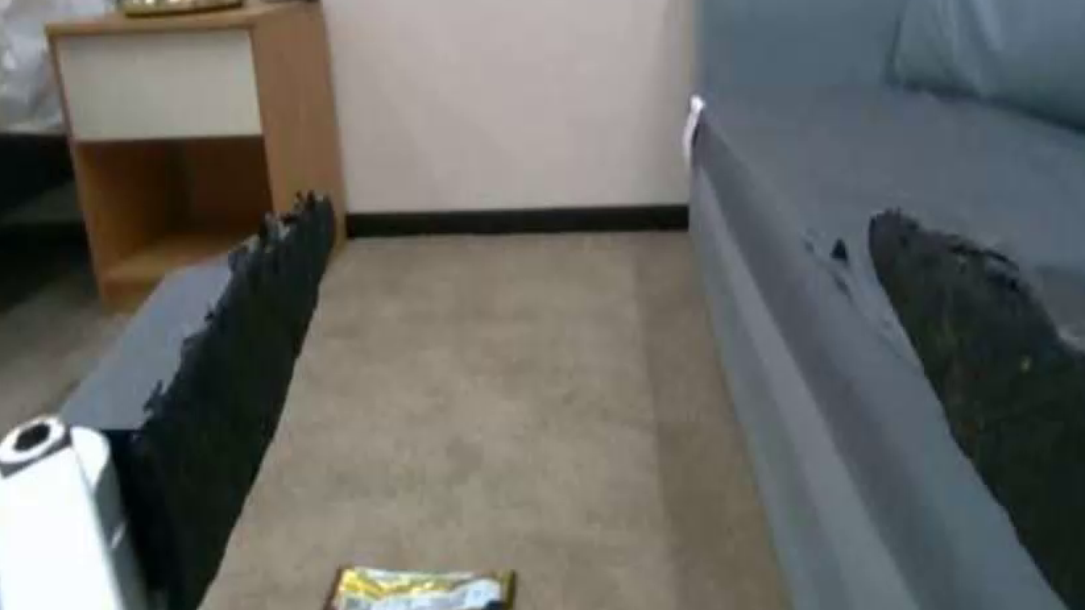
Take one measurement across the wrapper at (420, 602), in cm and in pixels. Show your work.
True span ~ 19.9 cm
Edges: (329, 600), (511, 605)
Span in the image = sqrt((511 - 329)**2 + (605 - 600)**2) = 182 px
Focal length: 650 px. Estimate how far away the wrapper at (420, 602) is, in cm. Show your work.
Distance from the camera = focal length * true span / span in the image = 650 * 19.9 / 182 = 71.1 cm
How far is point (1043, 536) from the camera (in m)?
0.09
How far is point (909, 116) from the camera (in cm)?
95.2
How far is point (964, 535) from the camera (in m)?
0.33
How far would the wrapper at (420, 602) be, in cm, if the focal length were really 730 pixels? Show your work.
Distance from the camera = focal length * true span / span in the image = 730 * 19.9 / 182 = 79.8 cm
